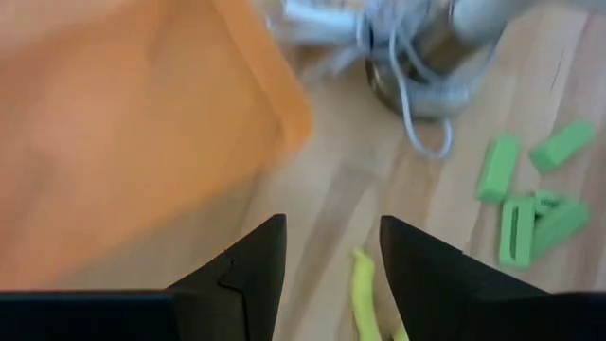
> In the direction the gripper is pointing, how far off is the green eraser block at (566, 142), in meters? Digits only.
0.166
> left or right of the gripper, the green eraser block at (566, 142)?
right
